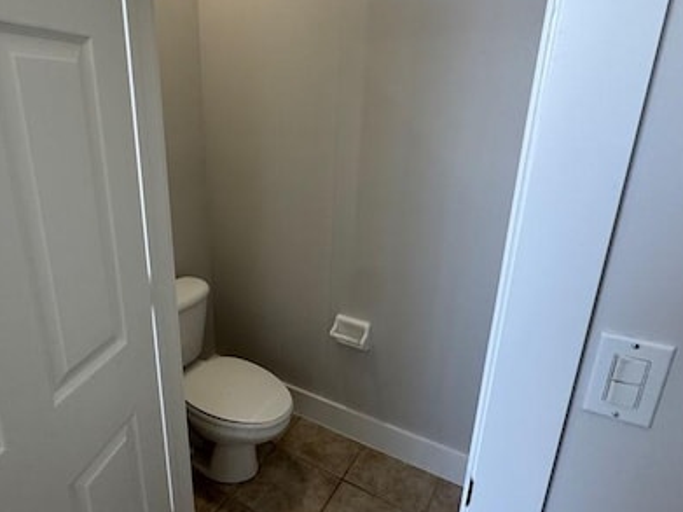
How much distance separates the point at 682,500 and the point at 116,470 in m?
0.94

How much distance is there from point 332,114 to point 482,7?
559mm

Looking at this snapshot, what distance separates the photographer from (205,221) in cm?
198

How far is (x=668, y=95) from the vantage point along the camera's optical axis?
525 millimetres

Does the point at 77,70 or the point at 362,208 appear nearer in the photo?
the point at 77,70

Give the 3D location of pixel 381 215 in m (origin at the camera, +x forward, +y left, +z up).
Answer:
(1.71, -0.13, 0.15)

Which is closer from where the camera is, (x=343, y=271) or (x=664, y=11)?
(x=664, y=11)

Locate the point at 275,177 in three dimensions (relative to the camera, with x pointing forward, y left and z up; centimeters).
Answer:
(181, 29, 33)

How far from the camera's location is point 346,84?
1.60m

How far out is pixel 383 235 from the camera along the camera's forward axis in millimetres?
1728

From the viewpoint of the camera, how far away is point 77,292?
0.71 meters

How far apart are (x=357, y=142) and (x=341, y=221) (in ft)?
1.01

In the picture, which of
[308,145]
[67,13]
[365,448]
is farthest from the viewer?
[365,448]

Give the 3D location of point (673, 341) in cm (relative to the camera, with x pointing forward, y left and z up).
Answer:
(60, -37, -10)

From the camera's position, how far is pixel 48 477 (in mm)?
685

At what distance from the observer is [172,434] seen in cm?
115

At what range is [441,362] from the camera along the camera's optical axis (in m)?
1.80

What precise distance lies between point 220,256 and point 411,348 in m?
0.95

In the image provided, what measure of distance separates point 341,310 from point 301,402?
57 cm

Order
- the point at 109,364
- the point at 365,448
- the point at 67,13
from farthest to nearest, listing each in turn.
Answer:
the point at 365,448
the point at 109,364
the point at 67,13

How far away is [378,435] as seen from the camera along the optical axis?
2016mm

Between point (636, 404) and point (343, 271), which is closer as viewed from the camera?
point (636, 404)

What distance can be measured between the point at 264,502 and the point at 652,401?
1.50 metres
